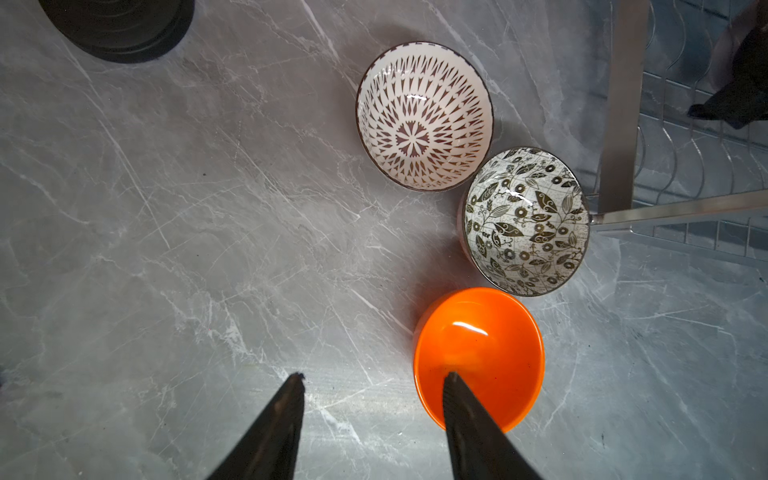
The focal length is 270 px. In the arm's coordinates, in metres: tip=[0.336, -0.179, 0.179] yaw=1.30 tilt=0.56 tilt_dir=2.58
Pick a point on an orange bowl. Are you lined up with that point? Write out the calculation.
Orange bowl: at (478, 335)
Spot straight below the gripper: (345, 305)
Error right in the picture ≈ 0.122 m
Error up in the picture ≈ -0.026 m
Picture right, in the arm's axes = (cos(yaw), sin(yaw)) = (cos(1.30), sin(1.30)) = (0.267, 0.964)
Picture up, in the arm's axes = (-sin(yaw), cos(yaw)) = (-0.964, 0.267)
Move = error right · picture right + error up · picture up = 0.122 · (0.267, 0.964) + (-0.026) · (-0.964, 0.267) = (0.058, 0.111) m
Goal = tip + move = (0.336, -0.179) + (0.058, 0.111) = (0.394, -0.068) m
Distance to move = √(0.058² + 0.111²) = 0.125 m
Lined up (within 0.02 m)? 0.125 ≥ 0.02, so no
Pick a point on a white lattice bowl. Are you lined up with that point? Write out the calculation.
White lattice bowl: at (425, 111)
Spot straight below the gripper: (345, 305)
Error right in the picture ≈ 0.074 m
Error up in the picture ≈ 0.172 m
Picture right, in the arm's axes = (cos(yaw), sin(yaw)) = (cos(1.30), sin(1.30)) = (0.267, 0.964)
Picture up, in the arm's axes = (-sin(yaw), cos(yaw)) = (-0.964, 0.267)
Move = error right · picture right + error up · picture up = 0.074 · (0.267, 0.964) + 0.172 · (-0.964, 0.267) = (-0.146, 0.117) m
Goal = tip + move = (0.336, -0.179) + (-0.146, 0.117) = (0.190, -0.062) m
Distance to move = √((-0.146)² + 0.117²) = 0.187 m
Lined up (within 0.02 m)? 0.187 ≥ 0.02, so no
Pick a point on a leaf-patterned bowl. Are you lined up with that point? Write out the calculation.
Leaf-patterned bowl: at (524, 212)
Spot straight below the gripper: (345, 305)
Error right in the picture ≈ 0.177 m
Error up in the picture ≈ 0.083 m
Picture right, in the arm's axes = (cos(yaw), sin(yaw)) = (cos(1.30), sin(1.30)) = (0.267, 0.964)
Picture up, in the arm's axes = (-sin(yaw), cos(yaw)) = (-0.964, 0.267)
Move = error right · picture right + error up · picture up = 0.177 · (0.267, 0.964) + 0.083 · (-0.964, 0.267) = (-0.033, 0.193) m
Goal = tip + move = (0.336, -0.179) + (-0.033, 0.193) = (0.303, 0.014) m
Distance to move = √((-0.033)² + 0.193²) = 0.196 m
Lined up (within 0.02 m)? 0.196 ≥ 0.02, so no
